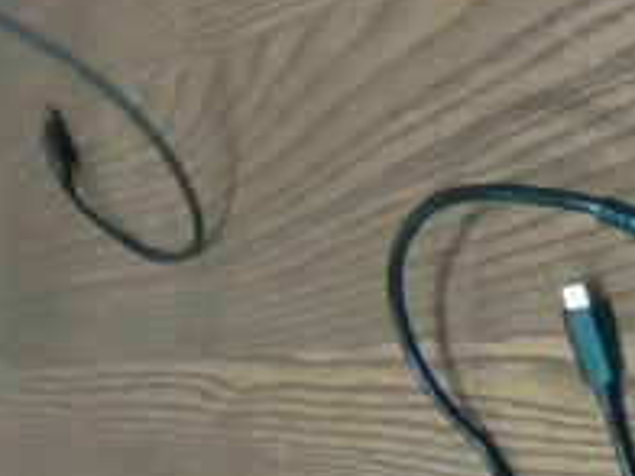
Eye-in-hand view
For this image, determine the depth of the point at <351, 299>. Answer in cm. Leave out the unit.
39.0
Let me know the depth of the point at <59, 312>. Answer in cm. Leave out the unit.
58.8
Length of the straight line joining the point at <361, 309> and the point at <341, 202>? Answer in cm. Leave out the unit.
3.9
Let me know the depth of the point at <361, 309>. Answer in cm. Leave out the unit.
38.7
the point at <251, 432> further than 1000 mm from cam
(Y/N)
N.
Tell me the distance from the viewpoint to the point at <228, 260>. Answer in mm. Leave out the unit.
453
